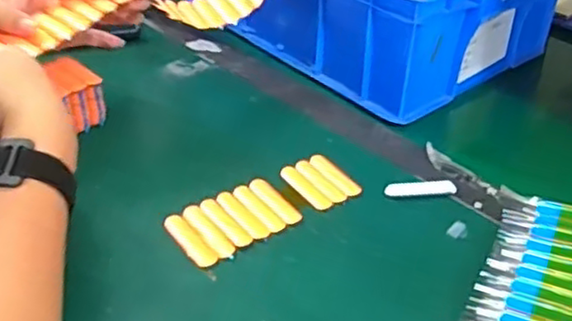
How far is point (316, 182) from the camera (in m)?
0.565
